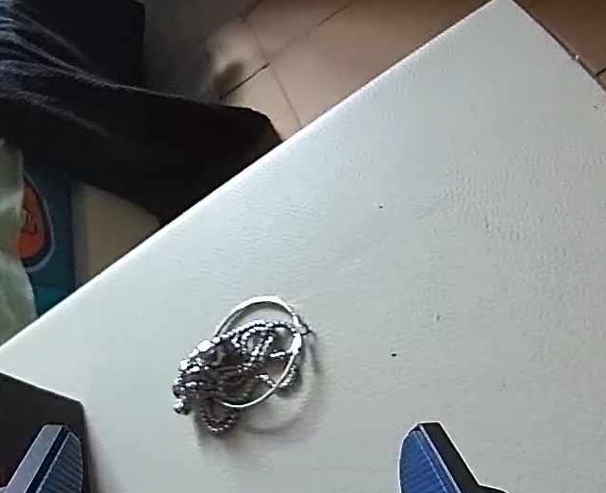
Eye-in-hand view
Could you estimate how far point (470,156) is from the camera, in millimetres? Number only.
224
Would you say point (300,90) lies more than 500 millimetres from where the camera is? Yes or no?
Yes.
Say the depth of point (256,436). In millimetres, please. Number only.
222
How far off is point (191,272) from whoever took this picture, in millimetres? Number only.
283
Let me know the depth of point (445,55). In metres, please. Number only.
0.25
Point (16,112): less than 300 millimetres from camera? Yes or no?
No.
